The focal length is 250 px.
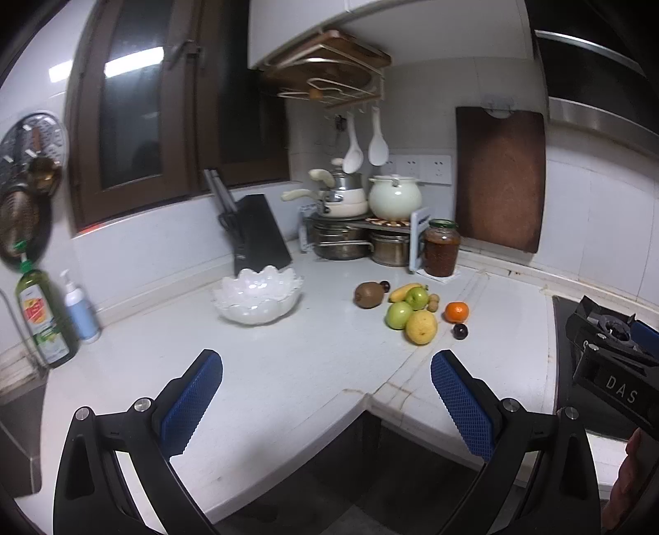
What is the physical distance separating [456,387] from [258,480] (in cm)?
24.3

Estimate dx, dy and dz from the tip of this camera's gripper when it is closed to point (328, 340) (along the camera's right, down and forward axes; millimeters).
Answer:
(3, 72, 299)

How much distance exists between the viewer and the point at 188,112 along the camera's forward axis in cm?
55.2

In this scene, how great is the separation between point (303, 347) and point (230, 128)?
2.336 feet

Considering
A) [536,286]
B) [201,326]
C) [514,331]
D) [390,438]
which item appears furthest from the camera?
[536,286]

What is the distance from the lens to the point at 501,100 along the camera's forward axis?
1.431ft

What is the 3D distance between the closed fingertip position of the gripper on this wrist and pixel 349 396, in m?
0.221

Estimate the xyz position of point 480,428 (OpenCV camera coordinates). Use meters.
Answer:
(0.051, 0.049, 0.061)

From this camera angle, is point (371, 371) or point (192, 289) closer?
point (371, 371)

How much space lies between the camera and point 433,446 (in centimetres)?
25.3

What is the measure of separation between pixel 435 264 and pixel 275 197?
54.3cm

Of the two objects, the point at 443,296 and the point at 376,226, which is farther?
the point at 376,226

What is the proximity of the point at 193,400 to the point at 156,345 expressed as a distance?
1.514ft

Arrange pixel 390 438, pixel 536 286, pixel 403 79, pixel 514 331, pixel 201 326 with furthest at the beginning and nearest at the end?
1. pixel 403 79
2. pixel 536 286
3. pixel 201 326
4. pixel 514 331
5. pixel 390 438

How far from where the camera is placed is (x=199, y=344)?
42.8 cm

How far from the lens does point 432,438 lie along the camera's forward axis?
9.82 inches

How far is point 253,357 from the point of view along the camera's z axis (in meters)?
0.394

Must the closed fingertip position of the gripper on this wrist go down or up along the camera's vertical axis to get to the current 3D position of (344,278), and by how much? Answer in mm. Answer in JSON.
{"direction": "up", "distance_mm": 36}

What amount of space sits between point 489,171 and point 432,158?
0.188 metres

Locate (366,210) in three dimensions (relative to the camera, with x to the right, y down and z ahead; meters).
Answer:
(0.124, -0.216, 0.771)

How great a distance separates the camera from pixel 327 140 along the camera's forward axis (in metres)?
0.805

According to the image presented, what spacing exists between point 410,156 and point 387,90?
254mm

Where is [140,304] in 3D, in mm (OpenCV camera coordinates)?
(-500, 67, 543)

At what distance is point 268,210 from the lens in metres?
0.670

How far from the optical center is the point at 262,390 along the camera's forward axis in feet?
1.072

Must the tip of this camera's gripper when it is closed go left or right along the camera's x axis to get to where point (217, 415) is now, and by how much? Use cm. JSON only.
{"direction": "left", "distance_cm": 14.5}

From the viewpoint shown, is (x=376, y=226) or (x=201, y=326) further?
(x=376, y=226)
